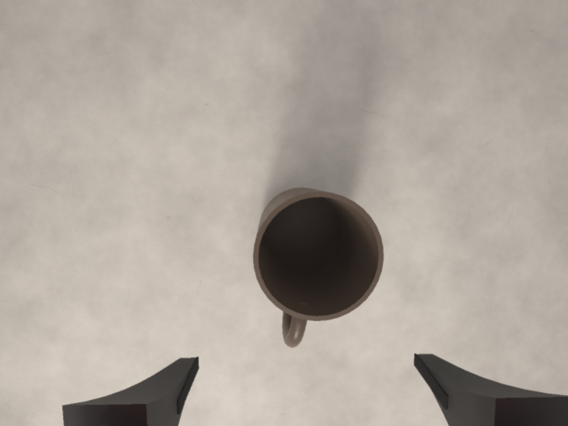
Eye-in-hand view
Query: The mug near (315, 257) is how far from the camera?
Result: 320 mm
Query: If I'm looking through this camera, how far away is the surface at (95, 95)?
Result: 303 mm
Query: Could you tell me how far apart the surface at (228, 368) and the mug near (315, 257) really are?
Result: 131 mm
